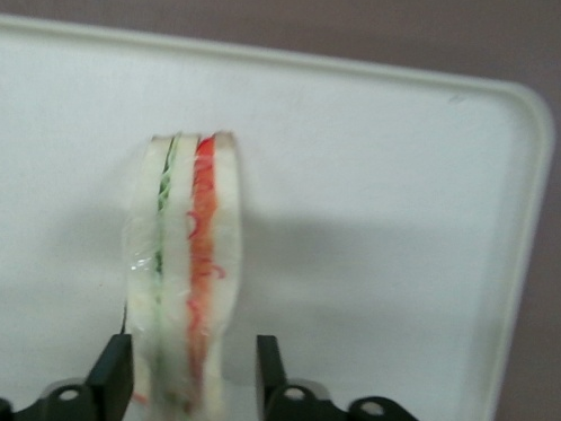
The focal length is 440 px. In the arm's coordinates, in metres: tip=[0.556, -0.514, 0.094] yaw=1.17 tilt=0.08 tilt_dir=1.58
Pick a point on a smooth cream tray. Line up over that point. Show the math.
Smooth cream tray: pixel (406, 222)
Going straight down, the gripper lands at: (195, 323)
Gap right in the picture ≈ 0.124 m
Gap up in the picture ≈ 0.034 m
Picture right, in the arm's axes = (cos(yaw), sin(yaw)) = (cos(1.17), sin(1.17)) = (0.390, 0.921)
Picture up, in the arm's axes = (-sin(yaw), cos(yaw)) = (-0.921, 0.390)
Move = gap right * picture right + gap up * picture up = 0.124 * (0.390, 0.921) + 0.034 * (-0.921, 0.390) = (0.017, 0.127) m
New position = tip + move = (0.556, -0.514) + (0.017, 0.127) = (0.573, -0.387) m
Distance to move = sqrt(0.017^2 + 0.127^2) = 0.128 m
Lined up to begin with (within 0.02 m)? 0.128 >= 0.02, so no
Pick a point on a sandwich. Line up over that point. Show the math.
Sandwich: pixel (183, 300)
Going straight down, the gripper lands at: (195, 323)
Gap right in the picture ≈ -0.005 m
Gap up in the picture ≈ 0.010 m
Picture right, in the arm's axes = (cos(yaw), sin(yaw)) = (cos(1.17), sin(1.17)) = (0.390, 0.921)
Picture up, in the arm's axes = (-sin(yaw), cos(yaw)) = (-0.921, 0.390)
Move = gap right * picture right + gap up * picture up = -0.005 * (0.390, 0.921) + 0.010 * (-0.921, 0.390) = (-0.011, -0.001) m
New position = tip + move = (0.556, -0.514) + (-0.011, -0.001) = (0.545, -0.515) m
Distance to move = sqrt((-0.011)^2 + (-0.001)^2) = 0.011 m
Lined up to begin with (within 0.02 m)? 0.011 < 0.02, so yes
